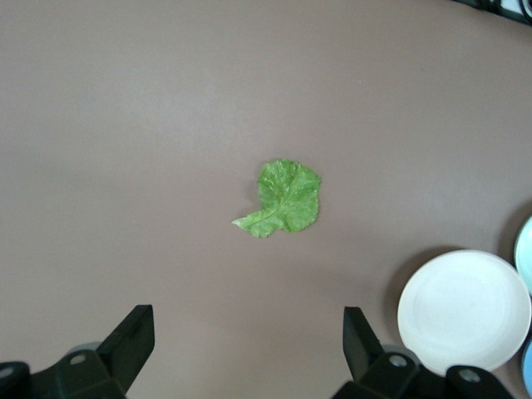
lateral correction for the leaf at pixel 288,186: Right
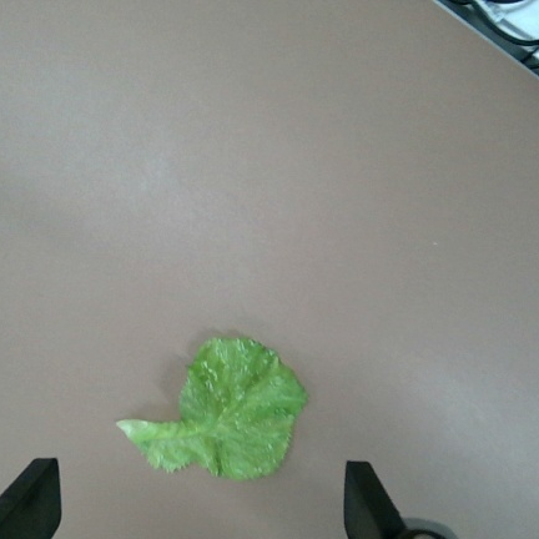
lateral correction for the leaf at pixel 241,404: Right
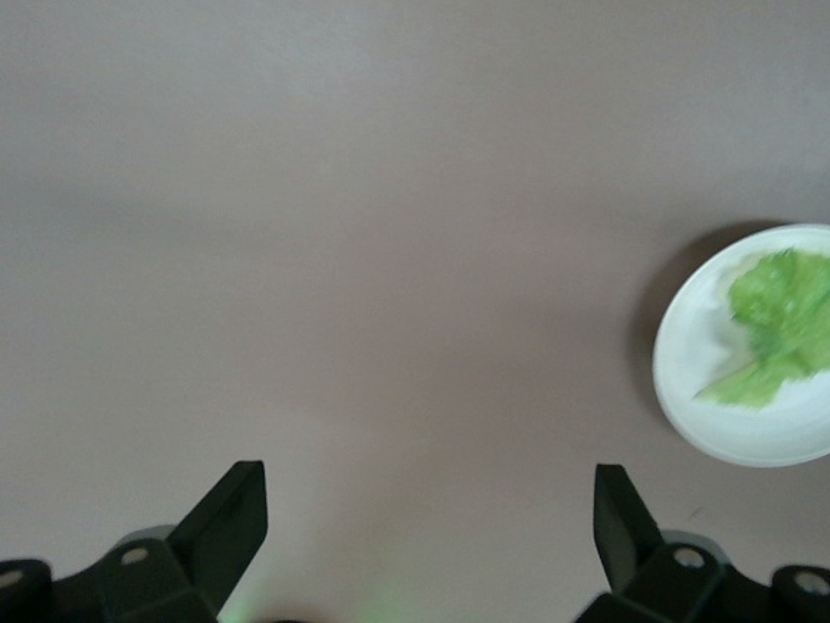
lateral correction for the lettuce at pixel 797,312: Right
